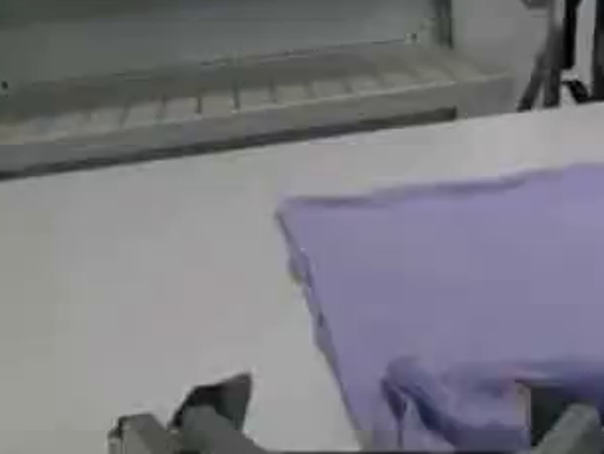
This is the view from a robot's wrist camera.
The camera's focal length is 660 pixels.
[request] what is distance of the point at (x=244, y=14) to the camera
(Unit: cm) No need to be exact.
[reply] 126cm from the camera.
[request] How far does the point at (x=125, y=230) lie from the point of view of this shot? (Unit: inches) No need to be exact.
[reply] Looks like 18in.
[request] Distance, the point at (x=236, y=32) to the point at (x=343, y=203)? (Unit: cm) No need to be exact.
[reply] That's roughly 91cm.
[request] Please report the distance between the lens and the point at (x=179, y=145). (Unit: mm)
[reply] Estimated at 970mm.
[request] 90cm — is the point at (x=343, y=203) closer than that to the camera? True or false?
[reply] True.
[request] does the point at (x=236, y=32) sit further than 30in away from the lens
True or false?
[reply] True.
